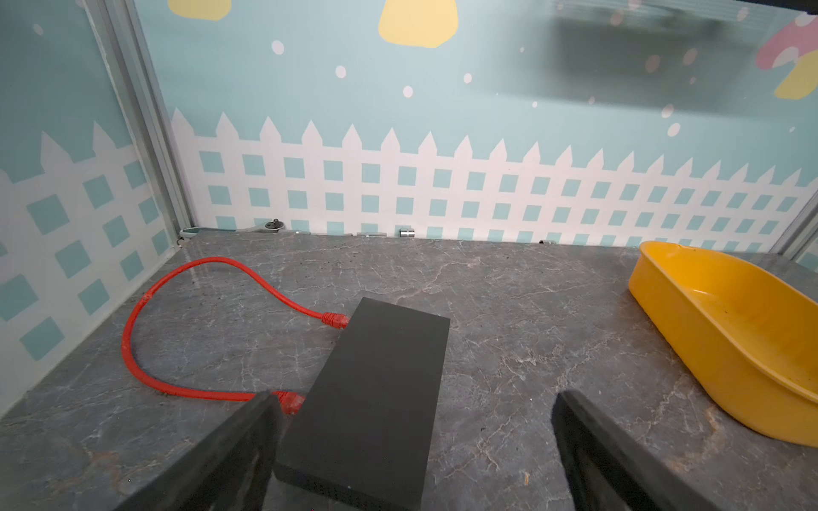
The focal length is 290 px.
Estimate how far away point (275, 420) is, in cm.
9.5
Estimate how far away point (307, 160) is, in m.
0.453
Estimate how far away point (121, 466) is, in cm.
19.9
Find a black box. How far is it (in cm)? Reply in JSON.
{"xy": [353, 449], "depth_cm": 19.5}
